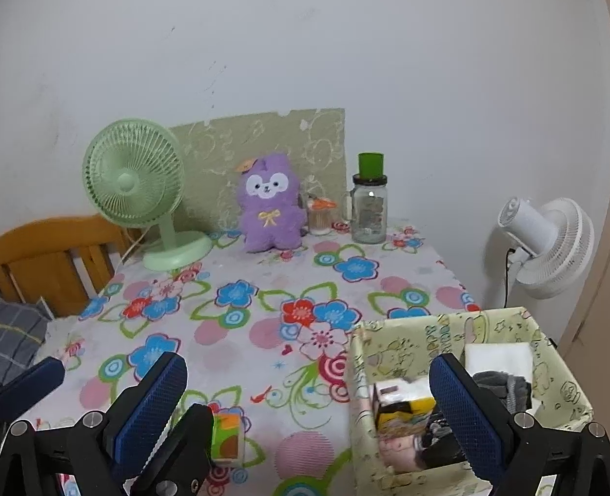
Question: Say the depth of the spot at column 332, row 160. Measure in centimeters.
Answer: 70.3 cm

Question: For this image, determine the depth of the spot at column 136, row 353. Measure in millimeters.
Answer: 374 mm

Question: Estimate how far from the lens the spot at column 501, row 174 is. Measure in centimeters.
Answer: 71.1 cm

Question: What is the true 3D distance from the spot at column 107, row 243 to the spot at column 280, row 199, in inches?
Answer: 21.7 in

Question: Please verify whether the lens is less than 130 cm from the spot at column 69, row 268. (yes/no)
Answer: yes

